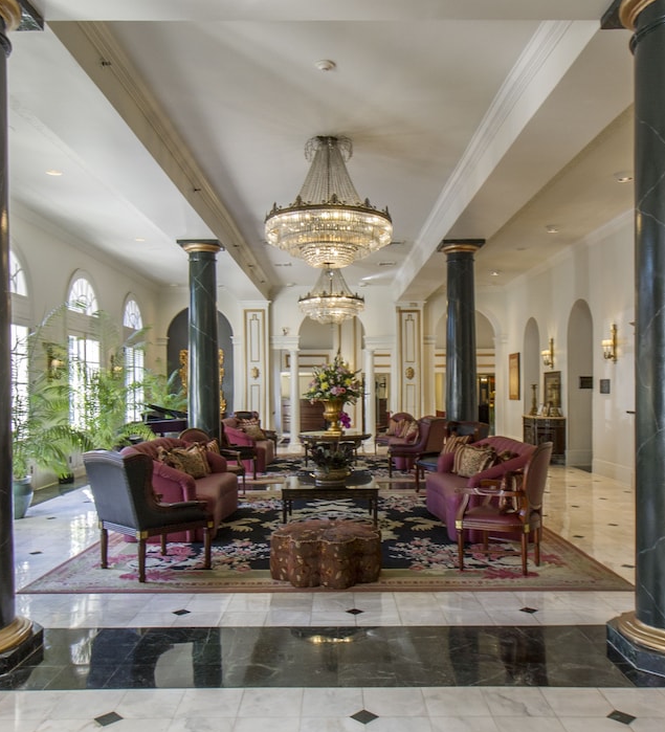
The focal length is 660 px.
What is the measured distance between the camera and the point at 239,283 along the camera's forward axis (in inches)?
548

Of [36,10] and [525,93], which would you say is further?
[525,93]

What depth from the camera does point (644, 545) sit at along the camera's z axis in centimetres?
351

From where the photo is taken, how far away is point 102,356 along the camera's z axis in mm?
12086

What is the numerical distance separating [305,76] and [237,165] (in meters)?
2.33

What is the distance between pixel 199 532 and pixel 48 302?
586cm

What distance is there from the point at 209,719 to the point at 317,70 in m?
4.70

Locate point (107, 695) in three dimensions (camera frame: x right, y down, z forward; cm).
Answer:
(-112, 164, 324)

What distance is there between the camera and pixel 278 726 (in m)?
2.92

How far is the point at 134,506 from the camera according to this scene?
5.16 meters

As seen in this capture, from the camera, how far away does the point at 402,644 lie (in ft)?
12.6

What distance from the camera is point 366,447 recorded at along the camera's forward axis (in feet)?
51.1

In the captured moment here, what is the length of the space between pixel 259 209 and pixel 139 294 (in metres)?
7.11

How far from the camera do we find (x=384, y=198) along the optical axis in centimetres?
906

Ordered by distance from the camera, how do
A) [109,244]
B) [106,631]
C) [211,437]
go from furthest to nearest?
1. [109,244]
2. [211,437]
3. [106,631]

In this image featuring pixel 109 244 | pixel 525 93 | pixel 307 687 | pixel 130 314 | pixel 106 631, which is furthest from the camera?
pixel 130 314

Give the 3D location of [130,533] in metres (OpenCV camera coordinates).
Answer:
(-1.64, 1.36, 5.31)

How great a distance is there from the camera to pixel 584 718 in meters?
2.97

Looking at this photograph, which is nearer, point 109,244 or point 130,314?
point 109,244

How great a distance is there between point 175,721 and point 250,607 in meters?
1.57

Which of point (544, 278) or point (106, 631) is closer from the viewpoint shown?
point (106, 631)

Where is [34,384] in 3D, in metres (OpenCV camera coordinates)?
(-4.14, 0.26, 9.07)

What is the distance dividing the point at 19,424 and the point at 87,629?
3944mm
